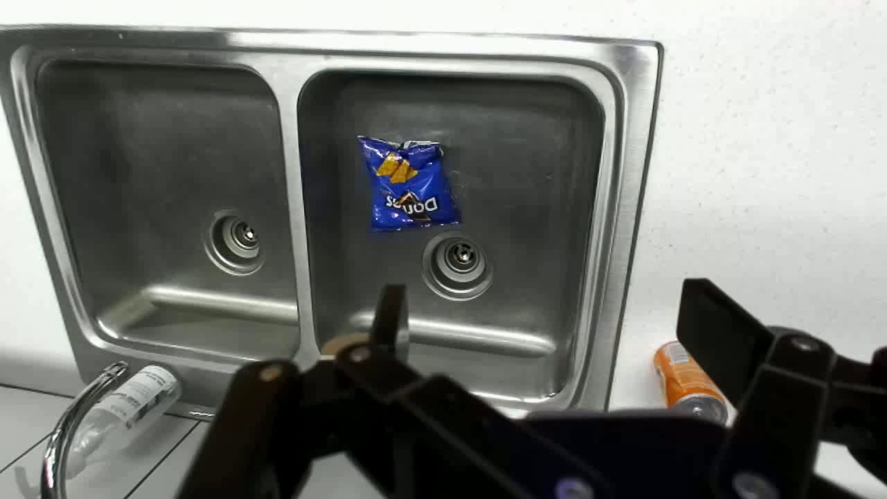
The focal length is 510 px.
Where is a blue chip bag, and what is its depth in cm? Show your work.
Location: (414, 203)
Opposite edges: (403, 143), (416, 226)
Apparent span = √((416 − 403)² + (226 − 143)²) = 84 px
Physical span ≈ 11.7 cm
Distance = focal length × physical span ÷ apparent span = 510 × 11.7 ÷ 84 = 71.0 cm
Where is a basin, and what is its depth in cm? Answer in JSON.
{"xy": [186, 129], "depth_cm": 78.3}
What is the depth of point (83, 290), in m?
0.79
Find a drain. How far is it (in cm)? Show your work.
Location: (457, 269)
Opposite edges: (423, 266), (491, 266)
Apparent span = 491 − 423 = 68 px
Physical span ≈ 10.8 cm
Distance = focal length × physical span ÷ apparent span = 510 × 10.8 ÷ 68 = 81.0 cm
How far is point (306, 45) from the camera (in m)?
0.57
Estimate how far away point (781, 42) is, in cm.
48.1
